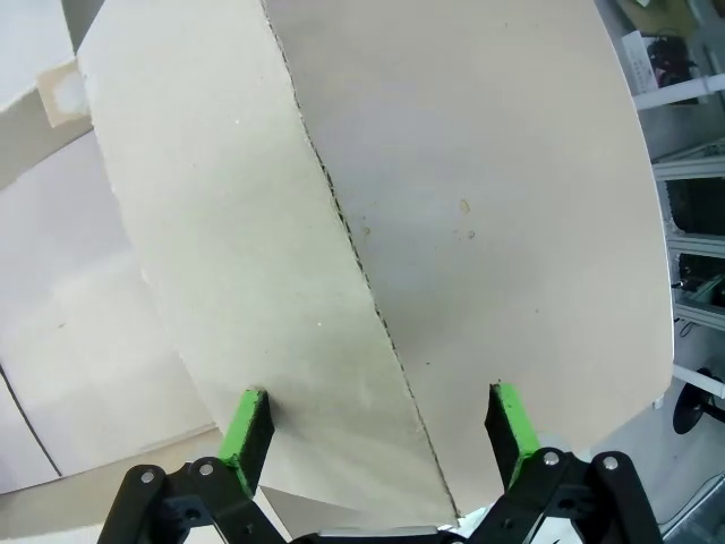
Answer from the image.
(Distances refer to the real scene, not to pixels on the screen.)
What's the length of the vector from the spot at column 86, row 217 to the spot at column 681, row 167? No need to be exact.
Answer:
~1.53 meters
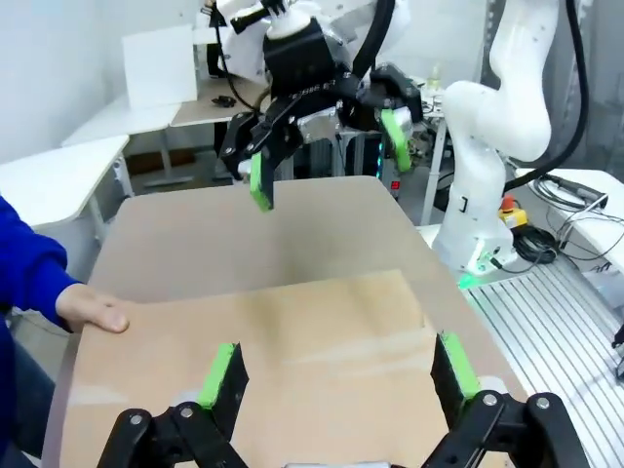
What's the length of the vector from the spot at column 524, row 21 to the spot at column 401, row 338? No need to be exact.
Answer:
~0.53 meters
